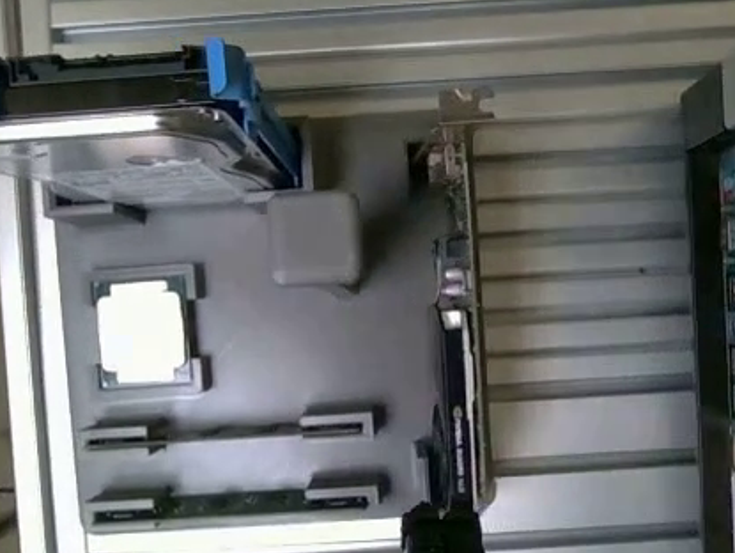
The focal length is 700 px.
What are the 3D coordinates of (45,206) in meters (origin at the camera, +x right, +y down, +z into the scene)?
(-0.147, -0.031, 0.326)

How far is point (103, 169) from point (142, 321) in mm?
104

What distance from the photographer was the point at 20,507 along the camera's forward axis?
1.188 ft

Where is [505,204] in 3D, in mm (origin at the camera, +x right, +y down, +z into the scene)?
(72, -37, 366)

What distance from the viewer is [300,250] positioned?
0.715 feet

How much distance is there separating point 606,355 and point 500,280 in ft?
0.222

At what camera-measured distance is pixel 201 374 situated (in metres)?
0.343

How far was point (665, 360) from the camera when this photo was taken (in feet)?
1.164

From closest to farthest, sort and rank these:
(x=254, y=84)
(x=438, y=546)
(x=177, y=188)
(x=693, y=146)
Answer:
(x=438, y=546)
(x=254, y=84)
(x=177, y=188)
(x=693, y=146)

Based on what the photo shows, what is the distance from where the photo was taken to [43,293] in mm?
371

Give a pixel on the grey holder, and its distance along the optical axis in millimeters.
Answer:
[353,351], 350 millimeters

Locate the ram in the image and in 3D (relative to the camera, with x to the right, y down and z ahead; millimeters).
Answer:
(232, 502), at (-67, 113, 342)

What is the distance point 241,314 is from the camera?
0.355m

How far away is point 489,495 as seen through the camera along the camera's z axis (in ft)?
1.127

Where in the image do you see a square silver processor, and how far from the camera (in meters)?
(147, 337), 0.343 meters

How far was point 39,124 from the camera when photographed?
216 mm

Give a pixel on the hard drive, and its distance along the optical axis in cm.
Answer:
(124, 133), 22.0 cm

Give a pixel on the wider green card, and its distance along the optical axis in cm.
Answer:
(456, 351), 27.7 cm

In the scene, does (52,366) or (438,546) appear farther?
(52,366)

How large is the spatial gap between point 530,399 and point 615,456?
54 millimetres

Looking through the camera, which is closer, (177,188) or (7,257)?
(177,188)

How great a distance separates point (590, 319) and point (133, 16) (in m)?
0.287
